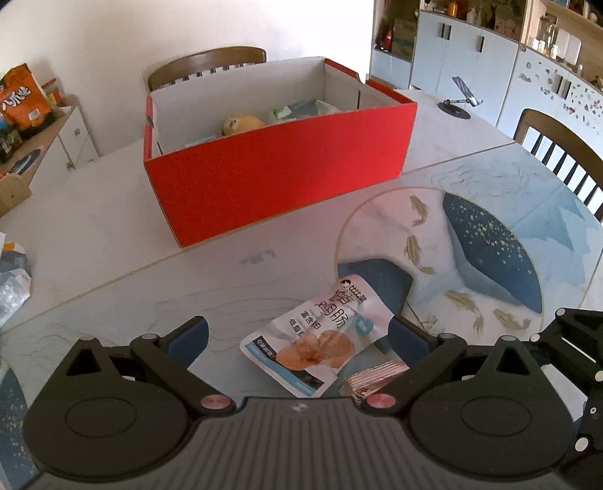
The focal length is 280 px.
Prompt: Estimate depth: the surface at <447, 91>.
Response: Looks like 1.912 m.

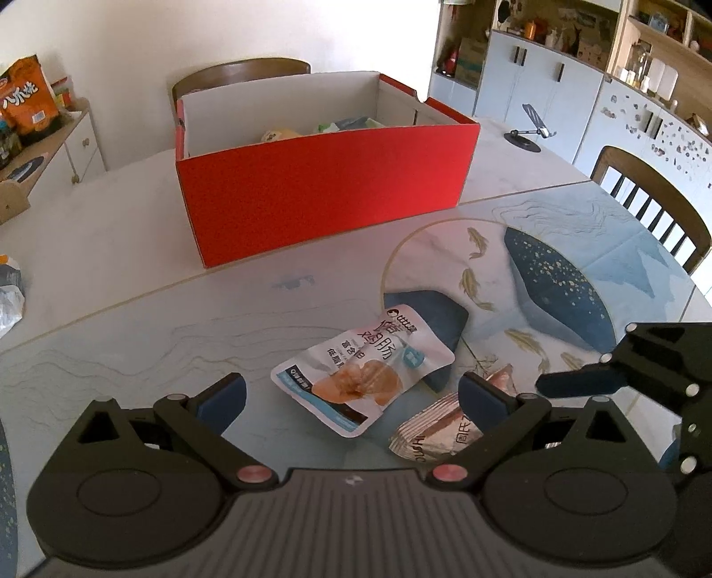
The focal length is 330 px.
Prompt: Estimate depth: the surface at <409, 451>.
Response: Looks like 0.176 m.

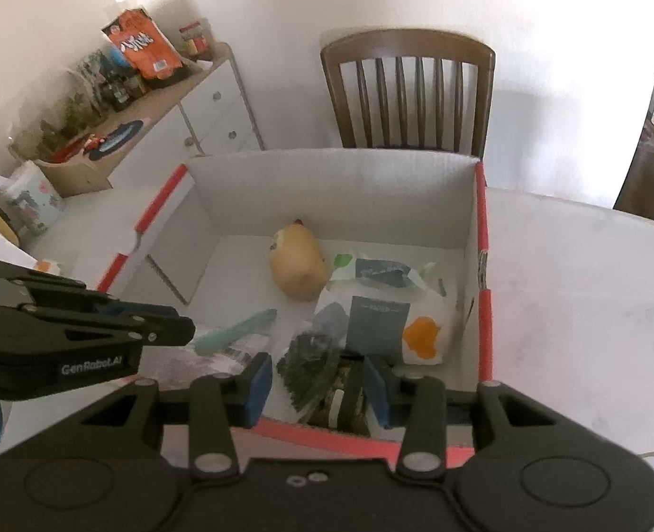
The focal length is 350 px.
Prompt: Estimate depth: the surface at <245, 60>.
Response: Looks like 0.923 m.

